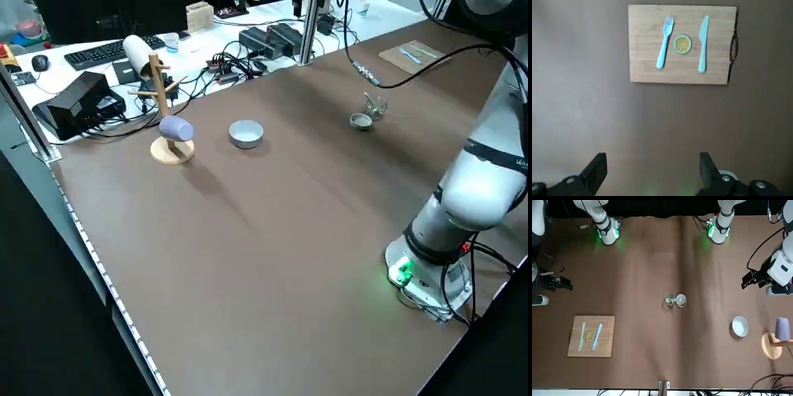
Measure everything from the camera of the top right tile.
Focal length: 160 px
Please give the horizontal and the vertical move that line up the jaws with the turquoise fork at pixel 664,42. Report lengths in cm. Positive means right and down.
[1.1, -19.1]
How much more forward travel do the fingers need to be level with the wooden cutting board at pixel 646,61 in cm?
38.6
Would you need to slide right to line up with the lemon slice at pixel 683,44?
Yes
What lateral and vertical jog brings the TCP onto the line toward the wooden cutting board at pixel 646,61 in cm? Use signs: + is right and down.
[-4.8, -13.4]
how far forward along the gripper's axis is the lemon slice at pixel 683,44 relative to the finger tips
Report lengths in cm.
37.3
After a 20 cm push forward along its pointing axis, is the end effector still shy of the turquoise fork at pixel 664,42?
Yes
